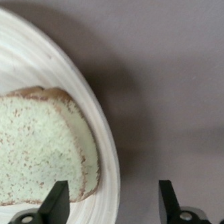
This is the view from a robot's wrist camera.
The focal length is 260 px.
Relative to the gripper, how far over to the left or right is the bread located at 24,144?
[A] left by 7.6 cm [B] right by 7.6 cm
[A]
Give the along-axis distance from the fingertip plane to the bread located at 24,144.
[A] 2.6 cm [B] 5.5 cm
[B]
